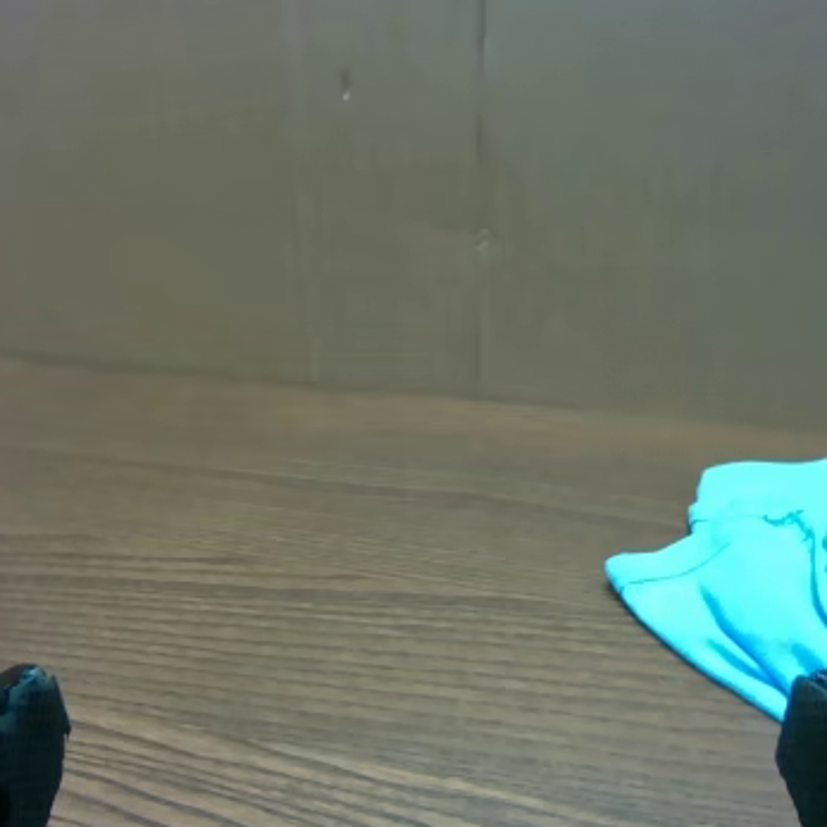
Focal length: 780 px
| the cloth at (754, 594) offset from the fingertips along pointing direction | 0.232 m. |
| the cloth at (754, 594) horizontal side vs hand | Right. |
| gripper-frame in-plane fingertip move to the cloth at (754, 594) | Right by 0.158 m, down by 0.156 m. |
